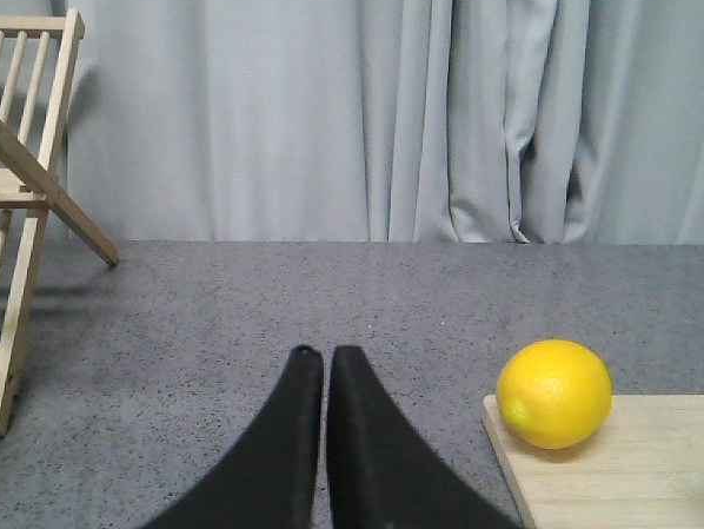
Input: If you want to line up with the cutting board at (635, 476), is it a left or a right move?
Output: right
Input: To line the tool tip up with the cutting board at (635, 476), do you move up or down in the image?
Output: down
Input: Moving forward 4 inches along where it's aimed, does the hand stay short of the cutting board at (635, 476)?
Output: yes
